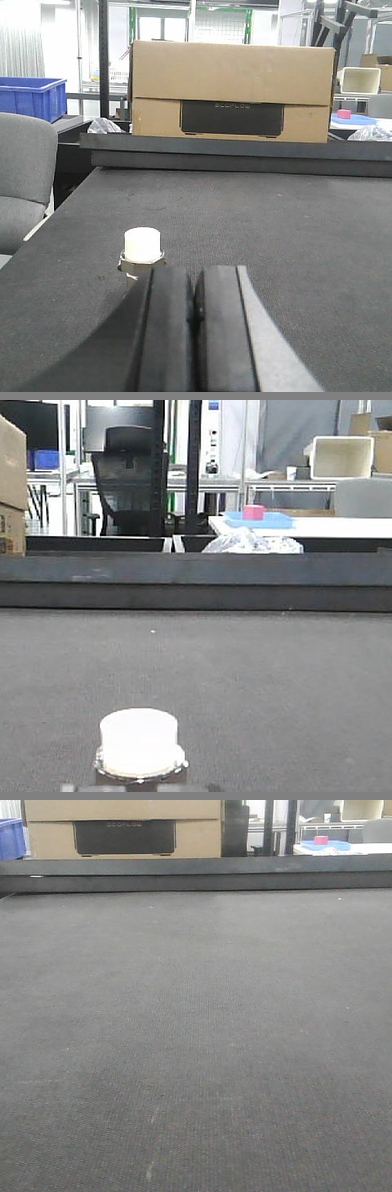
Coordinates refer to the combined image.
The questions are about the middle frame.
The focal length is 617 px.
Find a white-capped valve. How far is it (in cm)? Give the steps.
Location: (137, 745)
Opposite edges: (100, 745), (180, 745)
Apparent size = 180 - 100 = 80 px
True size ≈ 4.2 cm
Distance from the camera = focal length * true size / apparent size = 617 * 4.2 / 80 = 32.4 cm
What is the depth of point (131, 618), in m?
0.884
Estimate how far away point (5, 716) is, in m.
0.574
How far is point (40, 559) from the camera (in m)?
0.931
